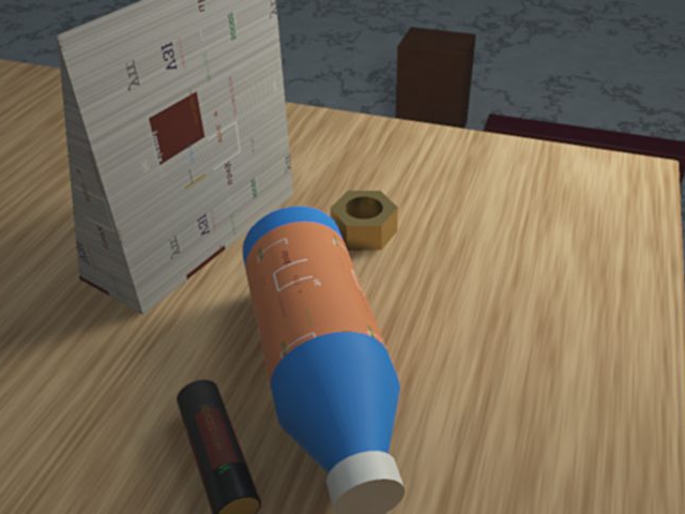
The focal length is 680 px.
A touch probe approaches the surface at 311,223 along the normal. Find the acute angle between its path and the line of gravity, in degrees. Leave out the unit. 21
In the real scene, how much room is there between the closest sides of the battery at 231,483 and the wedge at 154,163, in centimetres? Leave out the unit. 7.9
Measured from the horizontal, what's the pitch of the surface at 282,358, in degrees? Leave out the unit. 50
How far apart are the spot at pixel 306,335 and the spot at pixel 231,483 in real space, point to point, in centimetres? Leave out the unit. 7.1
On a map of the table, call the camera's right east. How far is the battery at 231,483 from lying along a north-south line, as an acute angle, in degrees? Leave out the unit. 22
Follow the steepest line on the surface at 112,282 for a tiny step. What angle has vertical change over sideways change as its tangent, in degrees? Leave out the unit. 90
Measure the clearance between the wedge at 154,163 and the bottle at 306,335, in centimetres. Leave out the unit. 4.0
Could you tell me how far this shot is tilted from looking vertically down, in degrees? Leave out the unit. 49
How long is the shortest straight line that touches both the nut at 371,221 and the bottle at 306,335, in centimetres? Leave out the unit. 2.4
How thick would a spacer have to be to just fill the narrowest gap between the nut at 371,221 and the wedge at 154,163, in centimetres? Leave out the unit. 4.7
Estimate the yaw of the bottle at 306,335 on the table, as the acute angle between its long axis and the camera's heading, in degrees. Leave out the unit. 13
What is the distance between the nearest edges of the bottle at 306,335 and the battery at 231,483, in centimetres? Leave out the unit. 2.1
